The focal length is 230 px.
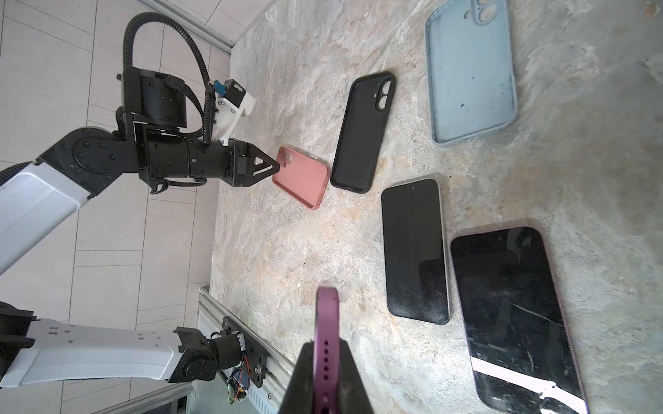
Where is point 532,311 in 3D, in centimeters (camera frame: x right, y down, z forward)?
(17.5, 6.7, 19.0)

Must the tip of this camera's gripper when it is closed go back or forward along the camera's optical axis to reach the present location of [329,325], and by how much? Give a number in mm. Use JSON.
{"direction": "back", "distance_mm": 18}

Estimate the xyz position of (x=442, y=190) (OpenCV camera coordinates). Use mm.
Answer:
(135, -33, 253)

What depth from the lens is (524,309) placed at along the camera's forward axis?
194 millimetres

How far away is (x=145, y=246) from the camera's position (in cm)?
65.1

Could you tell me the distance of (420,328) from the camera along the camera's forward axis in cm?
26.1

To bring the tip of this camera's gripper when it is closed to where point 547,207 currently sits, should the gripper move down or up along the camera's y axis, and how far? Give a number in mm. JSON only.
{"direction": "up", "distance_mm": 63}

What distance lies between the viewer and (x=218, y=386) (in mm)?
606

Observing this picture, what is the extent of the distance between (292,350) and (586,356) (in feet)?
1.21

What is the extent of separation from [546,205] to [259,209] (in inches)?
18.38

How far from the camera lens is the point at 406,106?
11.40 inches

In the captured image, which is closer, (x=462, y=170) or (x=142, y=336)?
(x=462, y=170)

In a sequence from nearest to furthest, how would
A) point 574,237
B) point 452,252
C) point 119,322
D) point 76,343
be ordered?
point 574,237
point 452,252
point 76,343
point 119,322

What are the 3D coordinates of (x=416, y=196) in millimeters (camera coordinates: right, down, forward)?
(110, -28, 262)

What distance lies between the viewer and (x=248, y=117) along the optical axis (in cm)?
59.8

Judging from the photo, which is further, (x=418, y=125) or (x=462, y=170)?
(x=418, y=125)

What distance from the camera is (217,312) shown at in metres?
0.65

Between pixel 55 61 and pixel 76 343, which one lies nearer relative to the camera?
pixel 76 343

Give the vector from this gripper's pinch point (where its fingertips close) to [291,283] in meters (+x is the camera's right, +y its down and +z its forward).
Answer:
(-0.049, 0.053, 0.334)

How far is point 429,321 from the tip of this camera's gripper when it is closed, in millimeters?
200

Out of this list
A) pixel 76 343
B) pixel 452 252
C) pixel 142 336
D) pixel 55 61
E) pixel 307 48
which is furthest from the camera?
pixel 55 61

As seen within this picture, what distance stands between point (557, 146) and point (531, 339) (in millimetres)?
150

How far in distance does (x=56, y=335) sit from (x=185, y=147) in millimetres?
280

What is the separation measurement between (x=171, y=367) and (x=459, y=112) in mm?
536

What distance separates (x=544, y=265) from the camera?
0.19 meters

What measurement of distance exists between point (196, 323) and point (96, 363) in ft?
1.54

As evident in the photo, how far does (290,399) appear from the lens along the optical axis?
65 millimetres
